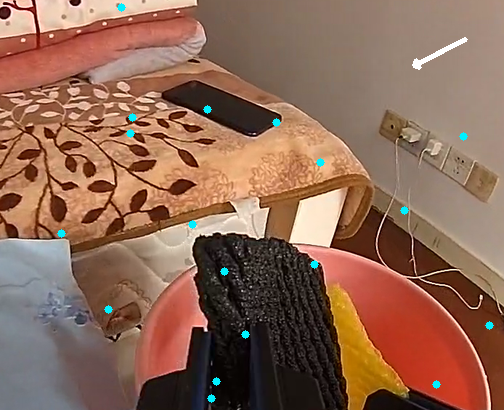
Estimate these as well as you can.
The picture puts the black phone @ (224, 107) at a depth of 576mm.
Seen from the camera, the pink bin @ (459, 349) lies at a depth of 276mm.
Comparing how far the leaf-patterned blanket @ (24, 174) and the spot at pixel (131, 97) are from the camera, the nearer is the leaf-patterned blanket @ (24, 174).
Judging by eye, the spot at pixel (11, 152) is 406mm from the camera.
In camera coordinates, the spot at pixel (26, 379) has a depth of 230mm.
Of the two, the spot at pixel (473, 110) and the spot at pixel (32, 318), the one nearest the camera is the spot at pixel (32, 318).
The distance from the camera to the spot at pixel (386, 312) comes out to 332mm.
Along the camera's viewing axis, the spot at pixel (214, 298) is 132mm out.
